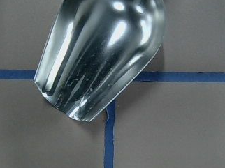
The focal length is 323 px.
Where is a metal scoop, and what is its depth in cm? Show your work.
Location: (102, 44)
Opposite edges: (58, 12), (158, 50)
Size in pixels = sqrt((158 - 58)^2 + (50 - 12)^2) = 107 px
Actual size: about 9.8 cm
Distance = focal length * actual size / size in pixels = 323 * 9.8 / 107 = 29.6 cm
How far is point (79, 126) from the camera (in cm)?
33.3
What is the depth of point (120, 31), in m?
0.302
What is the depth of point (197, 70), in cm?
32.2
